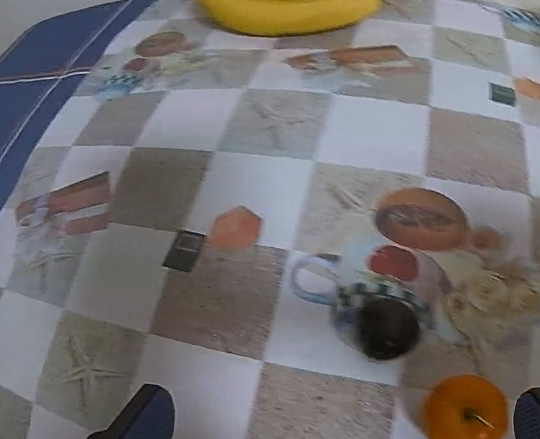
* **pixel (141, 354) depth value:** 20.2 centimeters
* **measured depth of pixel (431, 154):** 23.5 centimeters
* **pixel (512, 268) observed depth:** 18.8 centimeters
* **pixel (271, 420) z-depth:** 17.3 centimeters
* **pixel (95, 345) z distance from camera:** 20.9 centimeters
